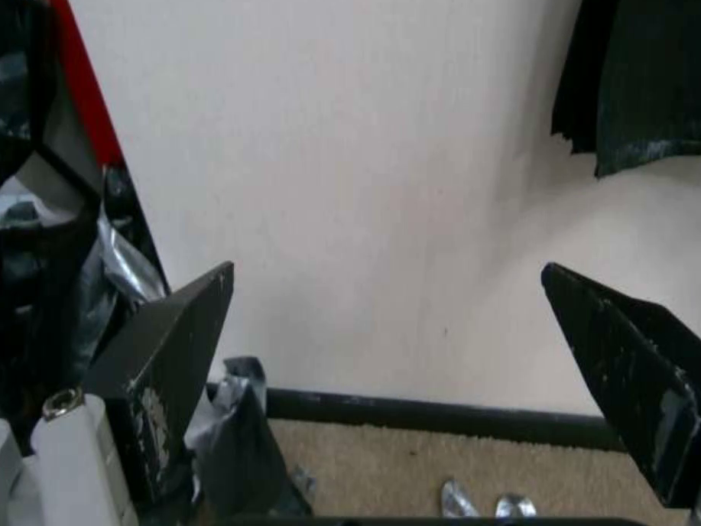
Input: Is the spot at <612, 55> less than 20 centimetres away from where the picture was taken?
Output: no
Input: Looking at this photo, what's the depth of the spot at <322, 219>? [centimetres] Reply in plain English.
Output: The distance between the lens and the spot at <322, 219> is 41.1 centimetres.
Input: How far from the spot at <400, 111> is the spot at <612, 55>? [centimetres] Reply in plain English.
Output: The vector from the spot at <612, 55> to the spot at <400, 111> has a length of 16.1 centimetres.
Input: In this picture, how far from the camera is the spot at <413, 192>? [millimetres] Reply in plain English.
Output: The range from the camera to the spot at <413, 192> is 381 millimetres.
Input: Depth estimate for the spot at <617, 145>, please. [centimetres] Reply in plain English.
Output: The distance from the camera to the spot at <617, 145> is 28.0 centimetres.
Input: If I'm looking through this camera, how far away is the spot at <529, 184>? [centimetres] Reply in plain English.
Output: From the viewpoint of this photo, the spot at <529, 184> is 36.4 centimetres away.
